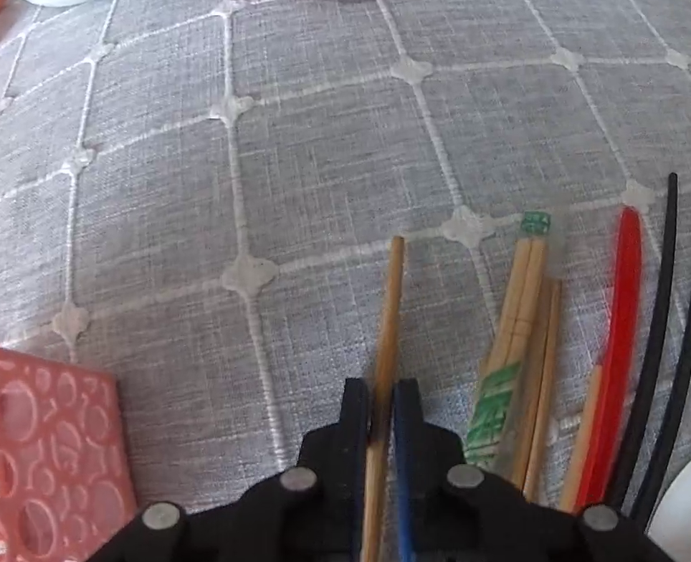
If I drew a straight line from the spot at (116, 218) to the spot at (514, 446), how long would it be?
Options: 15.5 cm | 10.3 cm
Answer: 15.5 cm
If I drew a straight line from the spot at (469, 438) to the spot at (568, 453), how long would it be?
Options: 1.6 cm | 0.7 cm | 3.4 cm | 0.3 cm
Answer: 3.4 cm
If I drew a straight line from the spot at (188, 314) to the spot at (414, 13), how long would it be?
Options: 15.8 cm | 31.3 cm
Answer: 15.8 cm
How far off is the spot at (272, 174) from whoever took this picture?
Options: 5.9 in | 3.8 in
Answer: 5.9 in
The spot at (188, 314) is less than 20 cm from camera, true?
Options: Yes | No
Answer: Yes
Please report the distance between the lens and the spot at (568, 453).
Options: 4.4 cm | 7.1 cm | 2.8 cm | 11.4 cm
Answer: 11.4 cm
